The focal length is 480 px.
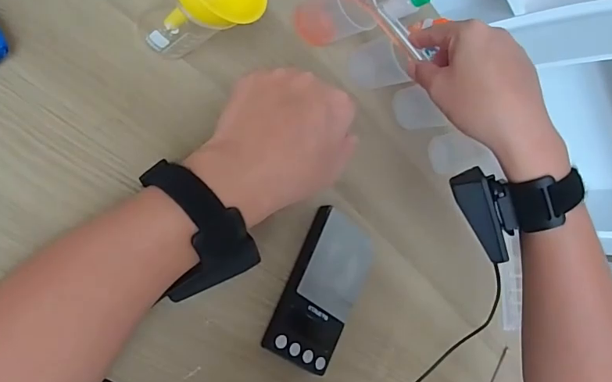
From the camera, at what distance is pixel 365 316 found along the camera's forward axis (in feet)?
1.538

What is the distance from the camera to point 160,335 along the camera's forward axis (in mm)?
321

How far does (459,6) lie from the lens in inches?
54.68

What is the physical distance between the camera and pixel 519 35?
3.856ft

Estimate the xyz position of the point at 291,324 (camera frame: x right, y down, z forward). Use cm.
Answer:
(-1.2, 11.0, 38.9)

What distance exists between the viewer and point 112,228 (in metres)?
0.246

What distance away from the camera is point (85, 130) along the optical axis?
0.309 m

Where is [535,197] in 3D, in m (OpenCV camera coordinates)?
(0.156, -0.002, 0.301)

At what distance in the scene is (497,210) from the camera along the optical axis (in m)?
0.331

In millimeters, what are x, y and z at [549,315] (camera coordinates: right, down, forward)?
(181, 81, 311)

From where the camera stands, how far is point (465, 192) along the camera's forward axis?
339mm

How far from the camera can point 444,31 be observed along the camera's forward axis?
35.6 centimetres
